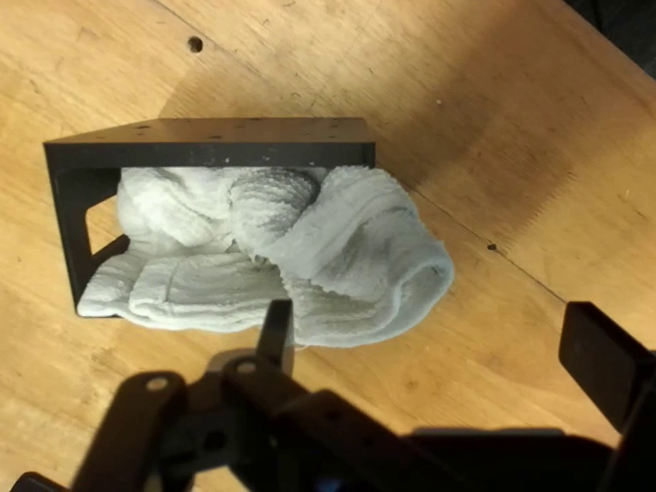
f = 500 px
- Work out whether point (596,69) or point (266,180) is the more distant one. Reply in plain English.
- Point (596,69), by depth.
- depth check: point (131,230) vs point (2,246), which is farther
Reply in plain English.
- Point (2,246) sits farther back.
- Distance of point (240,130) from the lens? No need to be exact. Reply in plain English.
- Looks like 0.25 metres.
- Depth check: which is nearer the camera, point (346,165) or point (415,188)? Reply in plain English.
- The closer one is point (346,165).
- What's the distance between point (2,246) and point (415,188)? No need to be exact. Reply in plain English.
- Best guess: 0.29 metres.
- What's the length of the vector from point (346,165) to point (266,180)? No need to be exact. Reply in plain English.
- It's about 0.04 metres.
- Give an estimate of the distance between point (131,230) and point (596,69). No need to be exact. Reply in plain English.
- Looks like 0.29 metres.
